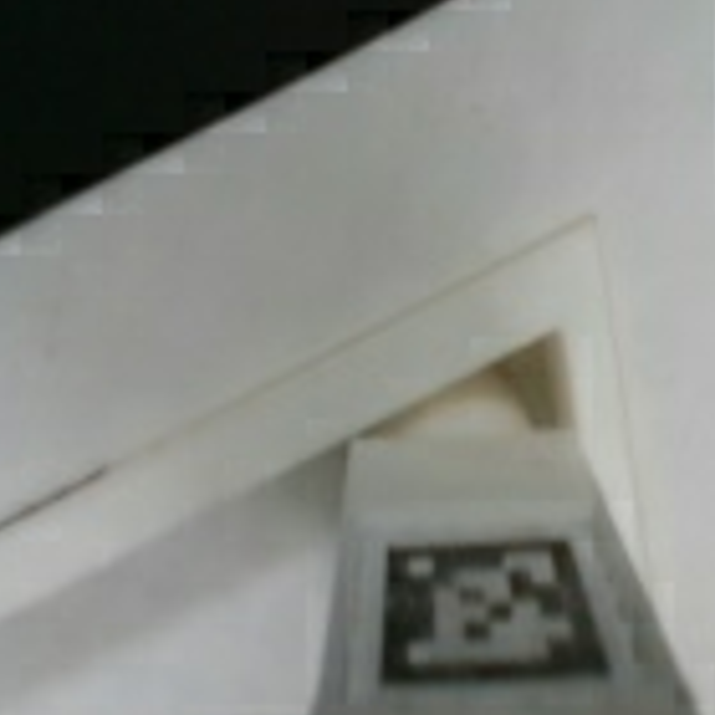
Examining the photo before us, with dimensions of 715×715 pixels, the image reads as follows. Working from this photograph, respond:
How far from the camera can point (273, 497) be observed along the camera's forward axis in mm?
135

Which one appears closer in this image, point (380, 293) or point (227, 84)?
point (380, 293)

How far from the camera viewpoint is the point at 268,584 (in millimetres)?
137

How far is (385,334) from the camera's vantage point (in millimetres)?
106

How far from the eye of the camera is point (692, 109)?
0.100m

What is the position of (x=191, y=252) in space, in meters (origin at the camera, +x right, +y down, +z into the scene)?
(-0.021, -0.008, 0.106)

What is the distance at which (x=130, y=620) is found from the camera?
139mm

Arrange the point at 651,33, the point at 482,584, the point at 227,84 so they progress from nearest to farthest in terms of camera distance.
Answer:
the point at 482,584, the point at 651,33, the point at 227,84

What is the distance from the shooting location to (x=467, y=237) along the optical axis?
0.104m

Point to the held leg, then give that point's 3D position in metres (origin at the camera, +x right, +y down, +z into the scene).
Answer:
[492, 625], at (0.012, 0.013, 0.071)

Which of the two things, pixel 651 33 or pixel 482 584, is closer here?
pixel 482 584

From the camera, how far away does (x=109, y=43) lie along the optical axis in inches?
5.20

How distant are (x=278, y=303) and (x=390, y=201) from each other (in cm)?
1.6

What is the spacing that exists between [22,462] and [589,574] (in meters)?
0.075

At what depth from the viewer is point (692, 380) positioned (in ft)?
0.339

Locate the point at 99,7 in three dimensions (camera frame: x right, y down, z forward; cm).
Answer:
(-4.0, -3.1, 13.2)
